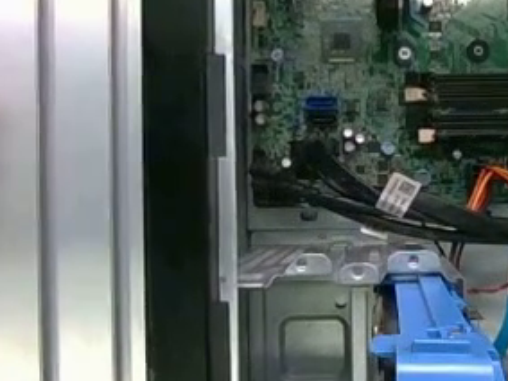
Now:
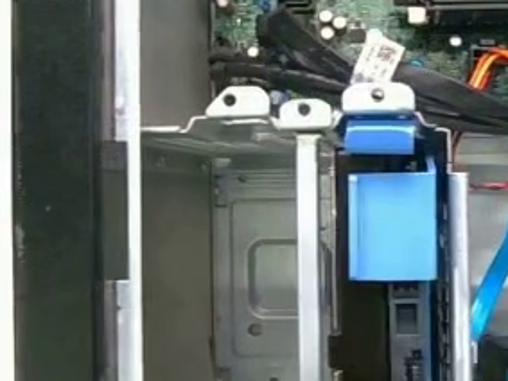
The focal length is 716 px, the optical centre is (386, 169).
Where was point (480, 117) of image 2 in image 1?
[478, 232]
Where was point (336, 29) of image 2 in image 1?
[357, 144]
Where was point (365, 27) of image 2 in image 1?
[380, 140]
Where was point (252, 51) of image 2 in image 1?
[285, 161]
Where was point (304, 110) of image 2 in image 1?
[357, 272]
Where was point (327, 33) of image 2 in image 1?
[349, 147]
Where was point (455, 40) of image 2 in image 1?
[456, 153]
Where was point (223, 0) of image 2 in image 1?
[260, 119]
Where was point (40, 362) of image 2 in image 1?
out of view
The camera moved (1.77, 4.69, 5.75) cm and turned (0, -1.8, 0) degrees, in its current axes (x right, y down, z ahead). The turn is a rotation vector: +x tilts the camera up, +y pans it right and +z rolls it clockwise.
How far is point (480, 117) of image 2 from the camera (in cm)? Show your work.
Same point in image 1: (478, 232)
Lens distortion: small
Corrected for the turn = (478, 232) rotated by (0, 1.8, 0) degrees = (501, 232)
Parallax in y = 232 - 117 = 115 px
Pixels from centre = 232 - 169 = 63 px
Depth = (focal length · move down - pixels from centre · move ahead) / parallax = (716 · 4.69 - 63 · 5.75) / 115 = (3358.04 - 362.25) / 115 = 2995.79 / 115 = 26.1 cm
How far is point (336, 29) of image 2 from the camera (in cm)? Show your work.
Same point in image 1: (357, 144)
Lens distortion: small
Corrected for the turn = (357, 144) rotated by (0, 1.8, 0) degrees = (380, 144)
Parallax in y = 144 - 29 = 115 px
Pixels from centre = 144 - 169 = -25 px
Depth = (focal length · move down - pixels from centre · move ahead) / parallax = (716 · 4.69 - (-25) · 5.75) / 115 = (3358.04 - (-143.75)) / 115 = 3501.79 / 115 = 30.5 cm
